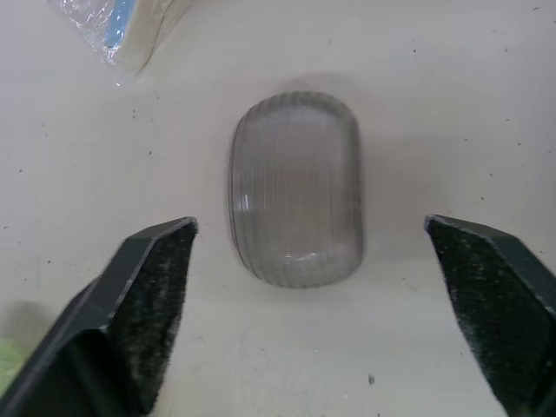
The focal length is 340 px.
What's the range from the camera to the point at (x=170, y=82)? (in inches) Relative to the camera, the point at (x=170, y=82) sits at a depth of 6.3 inches.
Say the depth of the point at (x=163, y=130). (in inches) The estimated depth of the point at (x=163, y=130) from the camera is 6.1 inches.
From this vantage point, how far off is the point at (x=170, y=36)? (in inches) The range from the camera to the point at (x=170, y=36) is 6.4 inches.
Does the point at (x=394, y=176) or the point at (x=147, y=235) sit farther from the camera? Measured from the camera, the farther of the point at (x=394, y=176) and the point at (x=147, y=235) is the point at (x=394, y=176).
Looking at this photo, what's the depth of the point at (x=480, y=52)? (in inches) From the viewpoint of this photo, the point at (x=480, y=52) is 4.7 inches away.
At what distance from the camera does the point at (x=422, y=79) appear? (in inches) From the viewpoint of this photo, the point at (x=422, y=79) is 4.8 inches away.
